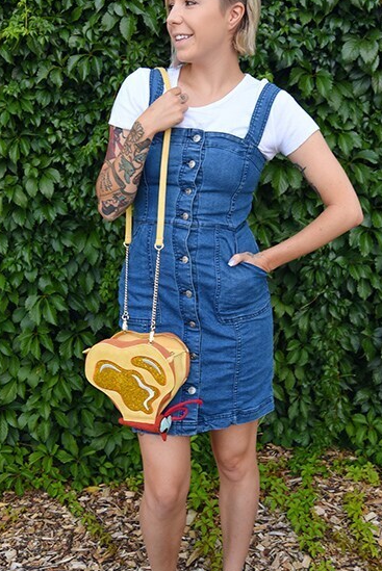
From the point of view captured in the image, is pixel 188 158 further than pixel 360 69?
No

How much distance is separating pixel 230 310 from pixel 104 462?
4.55ft

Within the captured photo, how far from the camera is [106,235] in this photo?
115 inches

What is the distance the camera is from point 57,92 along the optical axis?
275 centimetres

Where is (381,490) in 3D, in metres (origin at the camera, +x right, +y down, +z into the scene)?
(0.82, 0.87, 3.20)

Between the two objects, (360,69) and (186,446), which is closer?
(186,446)

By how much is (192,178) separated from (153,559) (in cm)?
117

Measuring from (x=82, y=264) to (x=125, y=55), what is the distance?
0.87 metres

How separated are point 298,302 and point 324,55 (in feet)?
3.39

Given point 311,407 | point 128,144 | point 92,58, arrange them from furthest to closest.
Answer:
point 311,407 → point 92,58 → point 128,144

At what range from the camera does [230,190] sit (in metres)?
2.06

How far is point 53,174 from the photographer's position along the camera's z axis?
2822 millimetres

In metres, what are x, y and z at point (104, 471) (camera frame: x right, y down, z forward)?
(-0.37, 0.80, 3.19)

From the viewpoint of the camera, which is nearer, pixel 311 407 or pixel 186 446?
pixel 186 446

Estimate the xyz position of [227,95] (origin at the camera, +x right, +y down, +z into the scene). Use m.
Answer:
(0.10, -0.55, 2.04)

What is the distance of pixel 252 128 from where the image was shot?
79.3 inches

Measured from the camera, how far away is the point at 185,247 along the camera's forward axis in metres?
2.04

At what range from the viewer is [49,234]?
2.95 metres

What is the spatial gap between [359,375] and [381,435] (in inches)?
10.8

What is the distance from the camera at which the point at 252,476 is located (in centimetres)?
238

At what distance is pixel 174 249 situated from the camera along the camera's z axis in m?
2.05

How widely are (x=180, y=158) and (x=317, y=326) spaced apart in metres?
1.39

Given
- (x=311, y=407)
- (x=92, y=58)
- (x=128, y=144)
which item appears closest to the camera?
(x=128, y=144)
